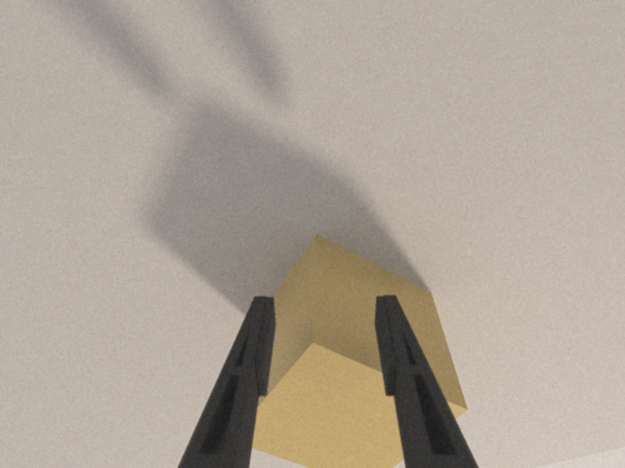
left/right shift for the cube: 5 millimetres right.
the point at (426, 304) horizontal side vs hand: Right.
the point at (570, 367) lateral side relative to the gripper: Right.
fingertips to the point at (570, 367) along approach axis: 54 millimetres.
